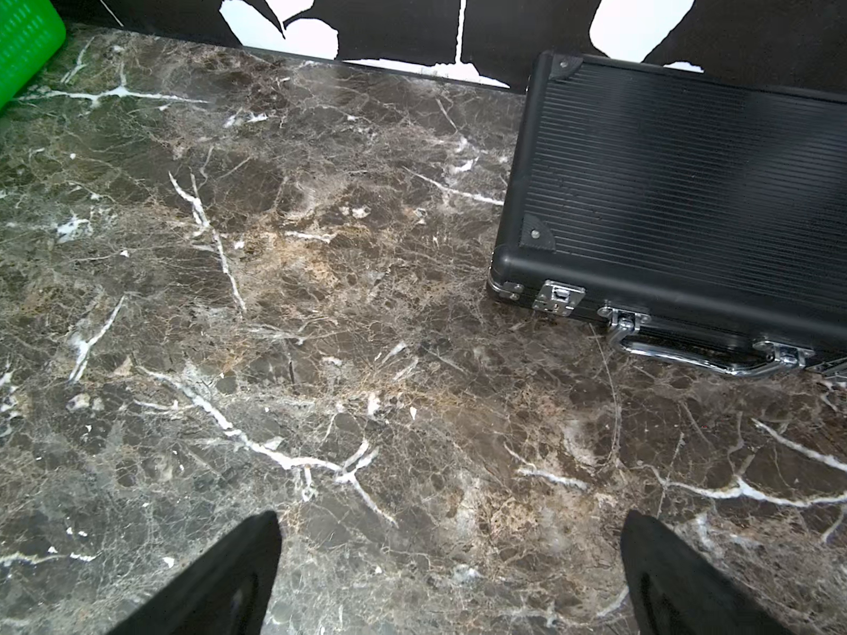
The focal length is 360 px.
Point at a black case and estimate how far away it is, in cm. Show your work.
Pixel: (711, 192)
Edges: (715, 371), (759, 88)
Span in pixels = √((759 - 715)² + (371 - 88)²) = 286 px
True span ≈ 21.7 cm
Distance = focal length · true span / span in pixels = 360 · 21.7 / 286 = 27.3 cm
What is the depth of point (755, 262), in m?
0.237
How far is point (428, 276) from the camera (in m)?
0.301
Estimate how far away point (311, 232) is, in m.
0.316
